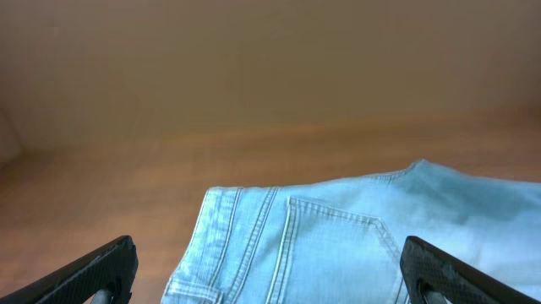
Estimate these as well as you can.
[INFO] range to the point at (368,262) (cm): 27
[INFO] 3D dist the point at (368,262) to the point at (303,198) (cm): 9
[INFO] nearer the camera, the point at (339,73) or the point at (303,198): point at (303,198)
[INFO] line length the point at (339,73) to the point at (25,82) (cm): 65
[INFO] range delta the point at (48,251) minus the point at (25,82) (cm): -21
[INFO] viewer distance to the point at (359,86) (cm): 59
